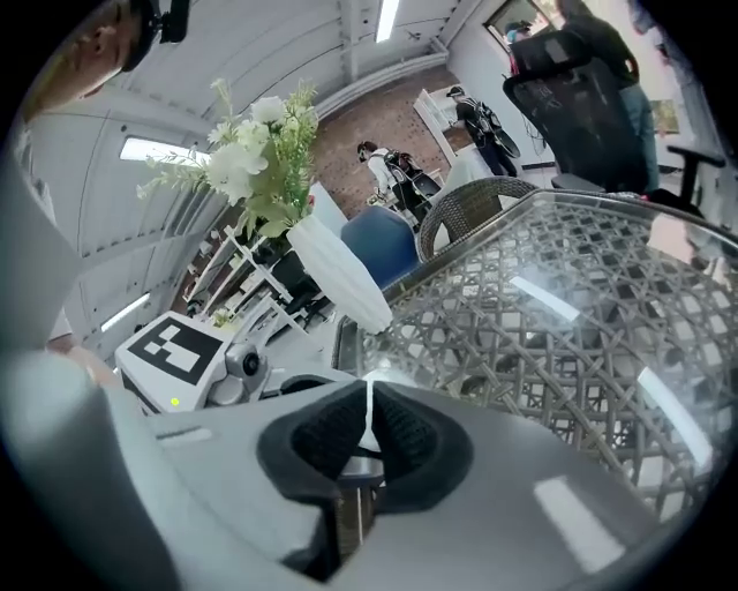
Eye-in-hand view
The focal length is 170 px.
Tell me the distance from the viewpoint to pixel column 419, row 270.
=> 37 cm
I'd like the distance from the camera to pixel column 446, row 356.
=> 20 cm
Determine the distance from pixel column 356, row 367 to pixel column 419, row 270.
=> 23 cm
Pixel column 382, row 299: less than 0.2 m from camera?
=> no
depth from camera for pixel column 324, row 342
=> 190 cm
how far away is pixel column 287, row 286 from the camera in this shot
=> 245 cm
